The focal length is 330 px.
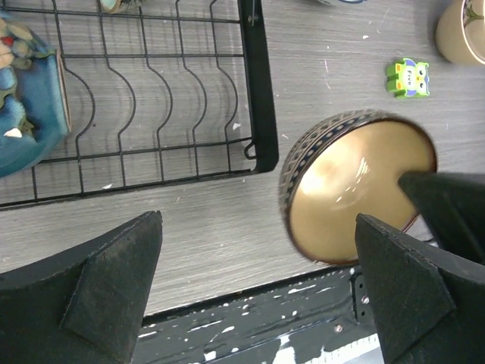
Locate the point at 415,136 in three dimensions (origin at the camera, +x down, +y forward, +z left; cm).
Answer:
(-2.8, 19.9, -10.9)

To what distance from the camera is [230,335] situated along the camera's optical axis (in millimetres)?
377

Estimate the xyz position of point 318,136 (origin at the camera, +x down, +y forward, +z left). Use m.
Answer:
(-0.027, 0.192, -0.045)

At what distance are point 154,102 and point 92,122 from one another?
0.062 meters

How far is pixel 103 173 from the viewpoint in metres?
0.327

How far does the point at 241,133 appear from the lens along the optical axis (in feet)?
1.239

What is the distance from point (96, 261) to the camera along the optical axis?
9.7cm

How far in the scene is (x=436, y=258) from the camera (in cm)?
8.9

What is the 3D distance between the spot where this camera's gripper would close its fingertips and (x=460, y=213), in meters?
0.136

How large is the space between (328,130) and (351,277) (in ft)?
1.037

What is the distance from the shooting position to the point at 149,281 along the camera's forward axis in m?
0.140

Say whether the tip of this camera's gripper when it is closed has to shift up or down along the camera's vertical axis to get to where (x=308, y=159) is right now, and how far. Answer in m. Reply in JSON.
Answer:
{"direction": "up", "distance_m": 0.032}

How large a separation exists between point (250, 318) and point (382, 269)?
30.3cm

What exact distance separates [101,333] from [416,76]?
508 millimetres

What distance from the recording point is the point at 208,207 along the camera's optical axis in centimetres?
36.7

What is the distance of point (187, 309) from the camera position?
0.365 metres

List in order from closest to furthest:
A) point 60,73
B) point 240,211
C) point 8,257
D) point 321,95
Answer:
point 60,73
point 8,257
point 240,211
point 321,95

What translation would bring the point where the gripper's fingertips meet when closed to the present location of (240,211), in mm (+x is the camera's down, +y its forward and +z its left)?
(16, 233, 8)

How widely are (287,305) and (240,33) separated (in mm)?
331

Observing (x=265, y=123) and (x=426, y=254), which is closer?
(x=426, y=254)

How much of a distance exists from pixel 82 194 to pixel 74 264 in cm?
23.5

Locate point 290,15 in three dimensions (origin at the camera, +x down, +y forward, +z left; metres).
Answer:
(-0.206, 0.402, -0.060)

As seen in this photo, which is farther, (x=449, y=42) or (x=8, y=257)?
(x=449, y=42)

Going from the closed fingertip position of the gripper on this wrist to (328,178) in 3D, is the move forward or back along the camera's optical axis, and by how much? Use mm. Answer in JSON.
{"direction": "forward", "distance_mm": 89}

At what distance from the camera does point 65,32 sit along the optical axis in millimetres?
308

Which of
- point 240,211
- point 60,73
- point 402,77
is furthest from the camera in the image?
point 402,77

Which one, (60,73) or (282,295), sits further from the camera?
(282,295)
